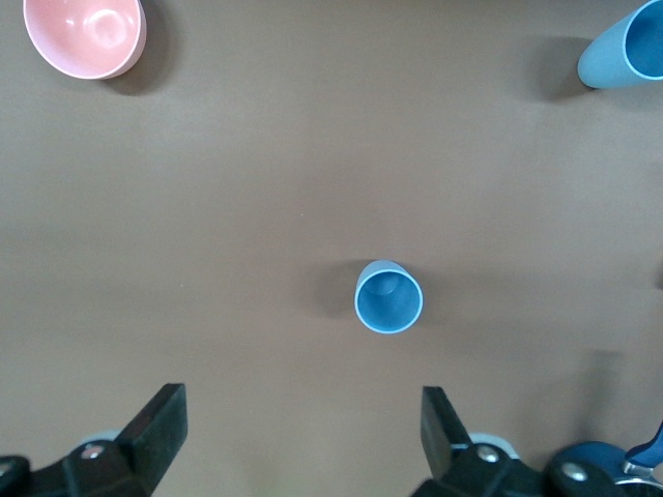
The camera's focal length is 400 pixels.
Operator: Give me the depth of the spot at (634, 48).
A. 108.6 cm B. 48.2 cm C. 72.4 cm
Robot: B.
Operator: Depth to the spot at (269, 30), please.
A. 23.5 cm B. 50.4 cm C. 11.0 cm D. 107.7 cm
Robot: B.
Operator: What depth would a depth sensor at the camera report for the spot at (608, 245)?
A. 110.0 cm B. 27.2 cm C. 13.5 cm D. 54.7 cm
Robot: D.
Operator: Could you check if the spot at (376, 327) is closer to the camera than 30 cm?
A. No B. Yes
Robot: A.
Operator: What's the z-distance of the spot at (102, 433) from the camera?
A. 62.7 cm B. 15.4 cm C. 31.1 cm D. 126.6 cm
Robot: A.
Operator: the depth at the spot at (76, 38)?
A. 29.0 cm B. 49.5 cm
Robot: B.
Operator: How far away does the spot at (259, 107) sit from the point where this was shot?
A. 52.3 cm B. 32.8 cm
Robot: A.
Operator: From the spot at (269, 30), how far is the spot at (376, 327)?
A. 9.3 cm B. 39.3 cm C. 19.2 cm
Robot: B.
